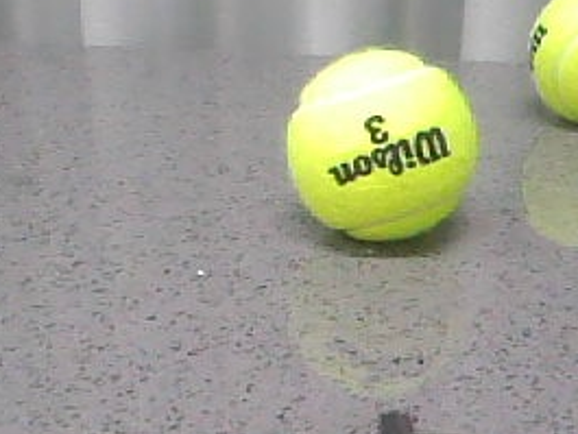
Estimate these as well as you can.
With an aperture of 30 mm, is the gripper wide enough for the tennis ball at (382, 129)? Answer yes or no.
Answer:
no
Which way must the tennis ball move to be centred horizontally in the photo, right or left?
Answer:
left
